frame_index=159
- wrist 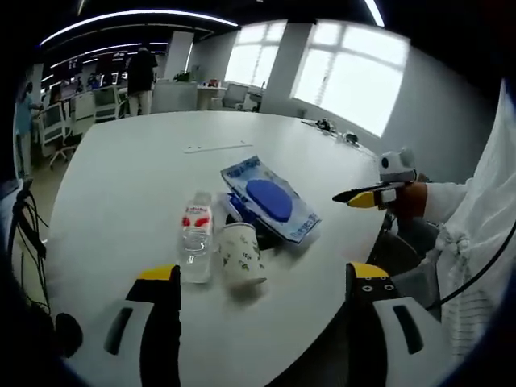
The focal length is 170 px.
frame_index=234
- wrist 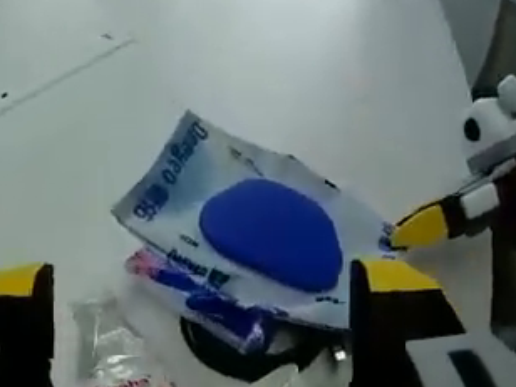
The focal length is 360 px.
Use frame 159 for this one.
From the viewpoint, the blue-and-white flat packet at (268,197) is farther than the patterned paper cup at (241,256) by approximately 13.6 cm.
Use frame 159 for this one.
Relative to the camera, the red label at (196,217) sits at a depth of 24.3 cm.
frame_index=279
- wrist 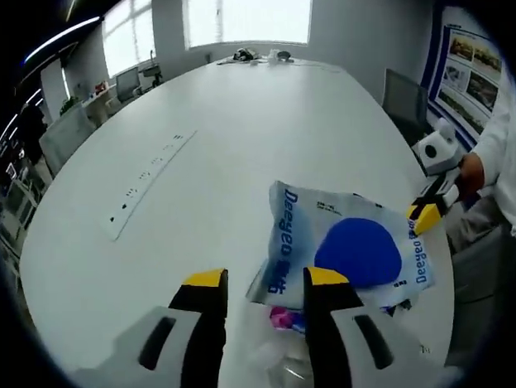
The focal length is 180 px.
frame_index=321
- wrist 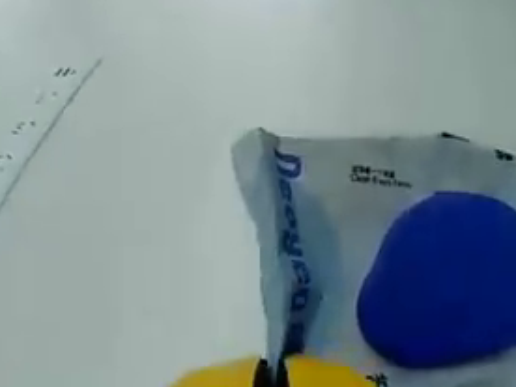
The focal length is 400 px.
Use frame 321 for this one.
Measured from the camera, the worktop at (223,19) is 42.1 cm away.
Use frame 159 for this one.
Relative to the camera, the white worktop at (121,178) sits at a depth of 32.7 cm.
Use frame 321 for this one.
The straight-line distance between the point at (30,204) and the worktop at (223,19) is 29.0 cm.
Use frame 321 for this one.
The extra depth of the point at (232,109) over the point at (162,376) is 12.5 cm.
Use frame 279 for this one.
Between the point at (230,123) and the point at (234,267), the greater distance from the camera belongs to the point at (230,123).
